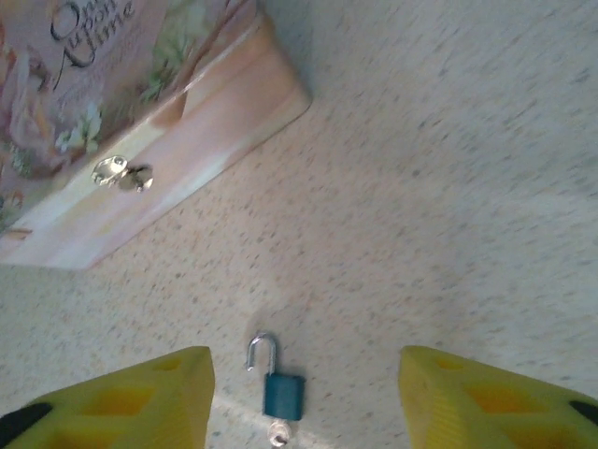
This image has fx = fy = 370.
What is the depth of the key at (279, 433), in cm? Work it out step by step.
Physical size ≈ 1.5 cm
Edge pixels: (267, 433), (291, 433)
Size in the image = 291 − 267 = 24 px
Distance = focal length × physical size ÷ size in the image = 370 × 1.5 ÷ 24 = 23.1 cm
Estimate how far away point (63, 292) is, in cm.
30.8
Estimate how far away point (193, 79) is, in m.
0.19
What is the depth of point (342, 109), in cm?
24.9
